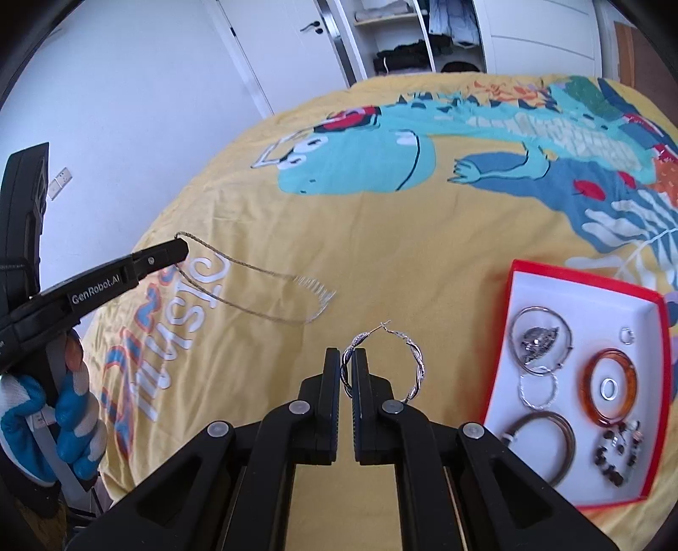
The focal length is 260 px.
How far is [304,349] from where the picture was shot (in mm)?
263

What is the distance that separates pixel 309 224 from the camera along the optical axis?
0.372m

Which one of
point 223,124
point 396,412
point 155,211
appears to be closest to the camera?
point 396,412

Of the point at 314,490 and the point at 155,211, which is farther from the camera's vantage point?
the point at 155,211

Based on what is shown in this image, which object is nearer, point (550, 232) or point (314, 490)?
point (314, 490)

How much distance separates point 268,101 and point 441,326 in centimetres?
243.8

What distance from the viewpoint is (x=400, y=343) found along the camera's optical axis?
0.774ft

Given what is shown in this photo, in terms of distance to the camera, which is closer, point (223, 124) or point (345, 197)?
point (345, 197)

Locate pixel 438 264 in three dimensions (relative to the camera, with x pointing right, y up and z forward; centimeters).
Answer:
(10.1, 2.6, 26.8)

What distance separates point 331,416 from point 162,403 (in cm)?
32.6

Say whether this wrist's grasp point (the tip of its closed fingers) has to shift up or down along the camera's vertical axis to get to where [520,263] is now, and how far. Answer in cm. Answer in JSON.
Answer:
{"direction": "up", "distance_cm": 6.0}

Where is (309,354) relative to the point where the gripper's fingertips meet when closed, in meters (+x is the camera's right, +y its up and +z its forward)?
(-0.037, -0.030, 0.128)

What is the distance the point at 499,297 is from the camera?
0.223 metres

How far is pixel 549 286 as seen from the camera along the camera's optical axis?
0.200 meters

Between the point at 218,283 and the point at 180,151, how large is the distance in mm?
1630

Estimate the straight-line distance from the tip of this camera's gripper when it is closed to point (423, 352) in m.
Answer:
0.119

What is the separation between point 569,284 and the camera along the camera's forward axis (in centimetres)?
18.5

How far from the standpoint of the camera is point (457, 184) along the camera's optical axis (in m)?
0.329

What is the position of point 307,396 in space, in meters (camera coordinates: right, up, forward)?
(-0.013, -0.038, 0.087)

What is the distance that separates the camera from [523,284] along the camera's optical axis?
21.6 cm

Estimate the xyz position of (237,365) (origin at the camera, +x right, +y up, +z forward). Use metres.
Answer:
(-0.123, -0.088, 0.274)

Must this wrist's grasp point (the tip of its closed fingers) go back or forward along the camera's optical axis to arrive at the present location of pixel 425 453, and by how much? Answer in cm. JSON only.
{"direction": "back", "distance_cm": 7.2}

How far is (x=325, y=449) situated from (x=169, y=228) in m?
0.719

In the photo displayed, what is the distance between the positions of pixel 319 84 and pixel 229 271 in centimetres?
188.6

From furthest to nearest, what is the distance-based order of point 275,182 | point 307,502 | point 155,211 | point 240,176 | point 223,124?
point 223,124, point 155,211, point 240,176, point 275,182, point 307,502

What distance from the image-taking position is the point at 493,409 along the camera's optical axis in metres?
0.174

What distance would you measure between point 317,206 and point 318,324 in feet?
0.667
